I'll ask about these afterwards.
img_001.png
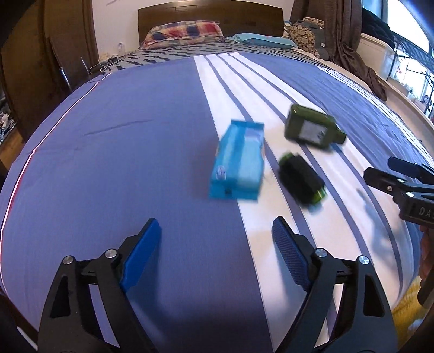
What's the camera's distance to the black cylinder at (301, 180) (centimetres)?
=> 12.6
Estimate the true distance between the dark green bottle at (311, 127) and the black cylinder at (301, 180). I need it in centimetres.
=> 8.0
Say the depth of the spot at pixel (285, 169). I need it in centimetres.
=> 13.8
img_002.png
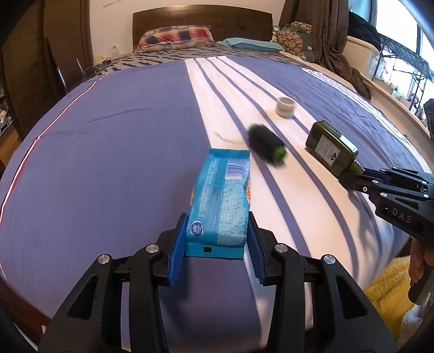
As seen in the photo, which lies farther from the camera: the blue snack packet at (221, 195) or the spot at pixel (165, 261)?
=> blue snack packet at (221, 195)
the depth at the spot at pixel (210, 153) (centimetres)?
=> 15.0
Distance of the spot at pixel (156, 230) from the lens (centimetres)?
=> 12.1
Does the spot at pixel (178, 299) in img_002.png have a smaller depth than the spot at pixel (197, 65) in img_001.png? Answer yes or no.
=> Yes.
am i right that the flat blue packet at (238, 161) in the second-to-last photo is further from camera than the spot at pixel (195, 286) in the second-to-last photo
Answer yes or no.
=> Yes.
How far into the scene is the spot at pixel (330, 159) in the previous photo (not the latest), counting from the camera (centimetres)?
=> 16.6
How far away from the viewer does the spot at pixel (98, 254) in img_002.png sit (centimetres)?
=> 10.1
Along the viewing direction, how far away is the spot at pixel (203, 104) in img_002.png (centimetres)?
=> 26.8
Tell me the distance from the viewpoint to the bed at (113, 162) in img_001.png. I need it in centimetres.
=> 16.6
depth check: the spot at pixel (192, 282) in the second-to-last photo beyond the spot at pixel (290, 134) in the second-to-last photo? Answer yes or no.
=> No.
